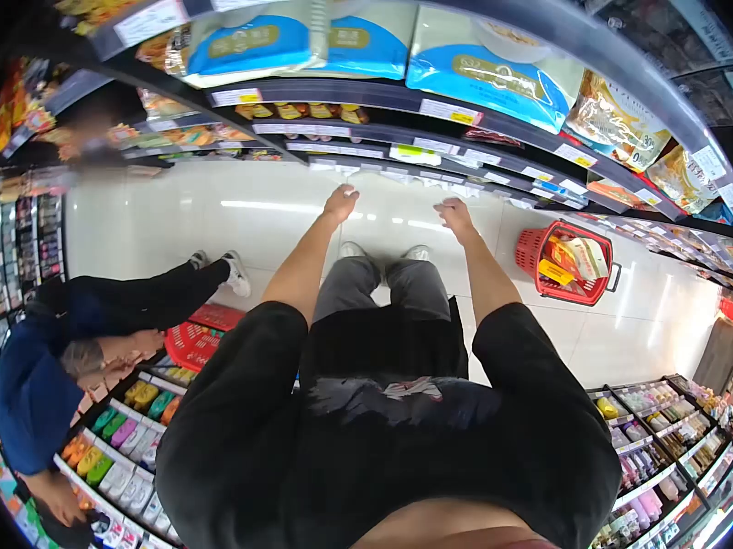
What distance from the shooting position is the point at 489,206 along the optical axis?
1232 mm

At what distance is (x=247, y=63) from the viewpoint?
0.30 meters

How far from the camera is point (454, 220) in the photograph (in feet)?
1.91

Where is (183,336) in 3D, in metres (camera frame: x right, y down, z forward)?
(-0.934, 0.312, 1.194)

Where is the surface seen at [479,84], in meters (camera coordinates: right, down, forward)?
(0.155, -0.264, 0.302)

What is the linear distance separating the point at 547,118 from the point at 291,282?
467 millimetres

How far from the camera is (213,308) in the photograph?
54.73 inches

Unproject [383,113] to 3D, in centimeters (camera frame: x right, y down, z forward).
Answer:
(3.7, -36.5, 56.4)

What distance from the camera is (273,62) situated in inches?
11.46

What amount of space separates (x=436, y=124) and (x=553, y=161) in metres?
0.33

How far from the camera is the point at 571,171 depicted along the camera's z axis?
576mm

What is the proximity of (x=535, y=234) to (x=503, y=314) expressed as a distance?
925mm

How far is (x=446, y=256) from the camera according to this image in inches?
50.76

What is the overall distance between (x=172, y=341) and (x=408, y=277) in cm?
117.1

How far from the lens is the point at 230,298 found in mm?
1343

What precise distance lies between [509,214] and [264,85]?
4.035 feet

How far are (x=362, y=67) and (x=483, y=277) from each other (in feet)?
1.29

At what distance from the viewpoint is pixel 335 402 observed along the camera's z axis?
27.2cm
